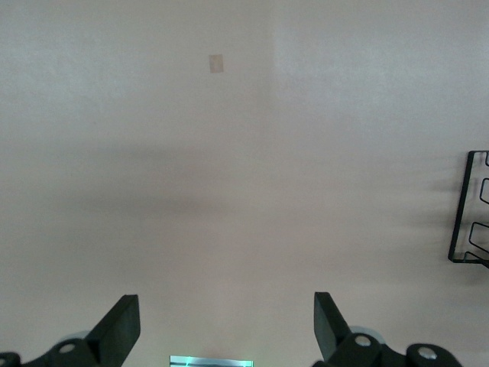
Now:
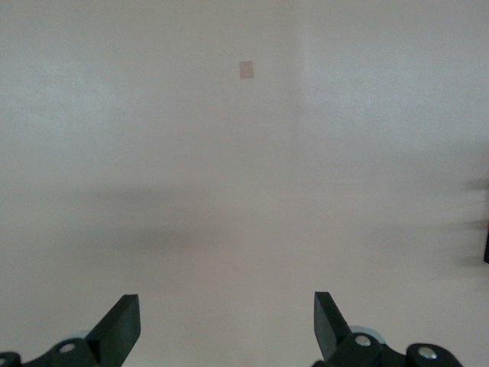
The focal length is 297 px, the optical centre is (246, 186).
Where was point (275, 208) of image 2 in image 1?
[243, 200]
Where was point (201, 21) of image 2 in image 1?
[170, 11]
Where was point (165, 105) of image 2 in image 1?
[136, 97]
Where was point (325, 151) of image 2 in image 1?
[294, 147]
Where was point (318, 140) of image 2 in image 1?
[286, 136]
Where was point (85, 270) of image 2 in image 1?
[65, 251]
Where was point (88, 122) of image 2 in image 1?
[61, 112]
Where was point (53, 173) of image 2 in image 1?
[30, 161]
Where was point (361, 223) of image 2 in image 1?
[327, 217]
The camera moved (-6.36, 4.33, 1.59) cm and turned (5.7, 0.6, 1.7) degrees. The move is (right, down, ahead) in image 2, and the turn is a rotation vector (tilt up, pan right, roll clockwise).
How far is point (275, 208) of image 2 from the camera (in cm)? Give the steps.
Same point in image 1: (243, 200)
Lens distortion: small
With the camera's turn undone = (243, 200) rotated by (-5.7, -0.6, -1.7) degrees = (241, 230)
Disparity in x = 241 − 275 = -34 px
Pixels from centre = 241 − 246 = -5 px
Depth = (focal length × move right − pixels from centre × move ahead) ÷ disparity = (297 × (-6.36) − (-5) × 1.59) ÷ (-34) = (-1888.92 − (-7.95)) ÷ (-34) = -1880.97 ÷ (-34) = 55.3 cm
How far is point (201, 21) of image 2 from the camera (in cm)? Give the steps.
Same point in image 1: (170, 11)
Lens distortion: small
With the camera's turn undone = (170, 11) rotated by (-5.7, -0.6, -1.7) degrees = (166, 51)
Disparity in x = 166 − 201 = -35 px
Pixels from centre = 166 − 246 = -80 px
Depth = (focal length × move right − pixels from centre × move ahead) ÷ disparity = (297 × (-6.36) − (-80) × 1.59) ÷ (-35) = (-1888.92 − (-127.2)) ÷ (-35) = -1761.72 ÷ (-35) = 50.3 cm
